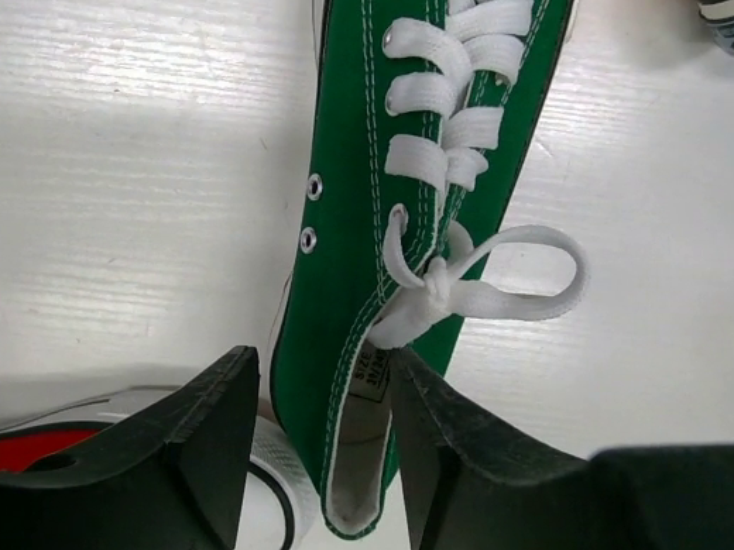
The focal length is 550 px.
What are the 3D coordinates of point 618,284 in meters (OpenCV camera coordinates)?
(0.111, 0.004, 0.248)

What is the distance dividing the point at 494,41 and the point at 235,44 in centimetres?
9.7

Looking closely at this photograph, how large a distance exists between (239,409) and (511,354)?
16.3 cm

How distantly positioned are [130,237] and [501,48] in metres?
0.15

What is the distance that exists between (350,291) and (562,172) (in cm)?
11.9

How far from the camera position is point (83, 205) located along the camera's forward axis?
0.675ft

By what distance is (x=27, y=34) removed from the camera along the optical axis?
0.19 meters

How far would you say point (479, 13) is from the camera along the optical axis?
154 mm

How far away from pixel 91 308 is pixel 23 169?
57mm

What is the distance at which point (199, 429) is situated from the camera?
8.7 centimetres

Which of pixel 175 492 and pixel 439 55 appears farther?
pixel 439 55

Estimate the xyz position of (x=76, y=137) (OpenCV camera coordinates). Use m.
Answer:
(-0.107, -0.051, 0.200)

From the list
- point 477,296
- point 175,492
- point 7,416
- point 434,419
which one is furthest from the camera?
point 7,416

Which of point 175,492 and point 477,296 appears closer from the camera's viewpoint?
point 175,492

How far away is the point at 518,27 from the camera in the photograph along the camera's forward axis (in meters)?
0.16

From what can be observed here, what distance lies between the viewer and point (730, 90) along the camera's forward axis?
234mm

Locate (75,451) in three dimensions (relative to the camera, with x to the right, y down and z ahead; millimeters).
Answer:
(-43, 26, 78)

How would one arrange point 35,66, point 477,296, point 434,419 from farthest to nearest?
point 35,66 > point 477,296 > point 434,419

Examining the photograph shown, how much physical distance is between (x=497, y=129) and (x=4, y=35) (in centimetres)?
17.0

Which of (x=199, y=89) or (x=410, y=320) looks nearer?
(x=410, y=320)

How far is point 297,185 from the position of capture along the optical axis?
0.22 m

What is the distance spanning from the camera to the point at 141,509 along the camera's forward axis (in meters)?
0.06

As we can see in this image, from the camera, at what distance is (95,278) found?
0.21 meters
